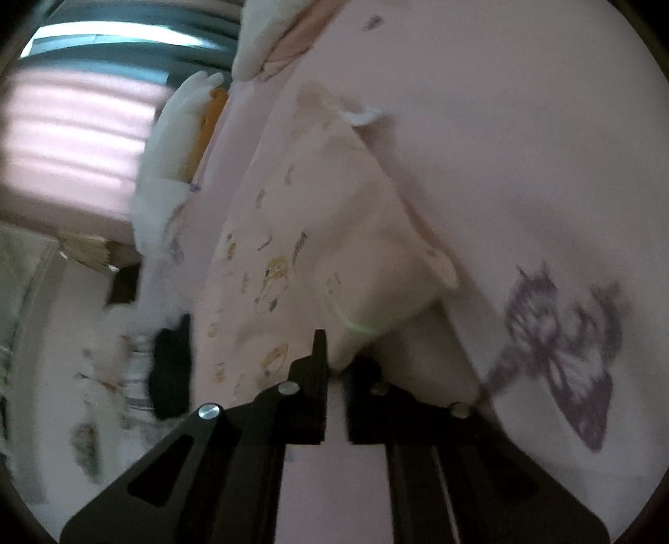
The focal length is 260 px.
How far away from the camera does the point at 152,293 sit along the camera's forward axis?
0.820 metres

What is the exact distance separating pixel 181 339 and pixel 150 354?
1.033 feet

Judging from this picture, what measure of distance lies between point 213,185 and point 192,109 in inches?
10.10

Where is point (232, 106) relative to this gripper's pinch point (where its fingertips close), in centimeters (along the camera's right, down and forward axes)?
(-21.0, -37.8, 28.4)

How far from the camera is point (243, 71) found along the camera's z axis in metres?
0.312

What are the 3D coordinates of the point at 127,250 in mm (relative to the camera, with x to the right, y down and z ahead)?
(-1342, -158, 1256)

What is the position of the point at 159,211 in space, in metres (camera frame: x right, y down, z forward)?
(-0.454, -0.163, 0.536)

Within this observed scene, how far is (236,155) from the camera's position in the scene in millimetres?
405

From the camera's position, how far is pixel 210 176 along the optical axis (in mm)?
474

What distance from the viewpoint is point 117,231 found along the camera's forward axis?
1166mm

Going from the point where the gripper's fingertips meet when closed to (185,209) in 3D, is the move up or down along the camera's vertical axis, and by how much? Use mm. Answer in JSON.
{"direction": "up", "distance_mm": 200}

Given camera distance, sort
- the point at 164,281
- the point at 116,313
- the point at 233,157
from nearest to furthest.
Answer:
1. the point at 233,157
2. the point at 164,281
3. the point at 116,313

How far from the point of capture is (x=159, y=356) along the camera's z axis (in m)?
0.585

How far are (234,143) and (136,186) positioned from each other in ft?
1.207

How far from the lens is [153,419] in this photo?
59.4 cm

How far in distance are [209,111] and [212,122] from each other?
0.045 m

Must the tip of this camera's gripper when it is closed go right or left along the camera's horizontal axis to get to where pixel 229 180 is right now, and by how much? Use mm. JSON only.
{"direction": "left", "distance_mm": 198}

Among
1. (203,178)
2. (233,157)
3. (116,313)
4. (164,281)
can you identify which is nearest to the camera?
(233,157)

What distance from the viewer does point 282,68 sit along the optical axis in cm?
30.3

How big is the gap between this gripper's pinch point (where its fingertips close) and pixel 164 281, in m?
0.886

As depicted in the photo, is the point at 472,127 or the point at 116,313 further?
the point at 116,313

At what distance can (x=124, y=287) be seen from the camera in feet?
3.588

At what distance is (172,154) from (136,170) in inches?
36.72

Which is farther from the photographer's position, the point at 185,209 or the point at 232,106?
the point at 185,209

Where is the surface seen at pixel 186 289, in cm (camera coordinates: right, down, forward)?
(-43.6, 4.3, 66.5)

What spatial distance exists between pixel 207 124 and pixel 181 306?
0.552 m

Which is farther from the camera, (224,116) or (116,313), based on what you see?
(116,313)
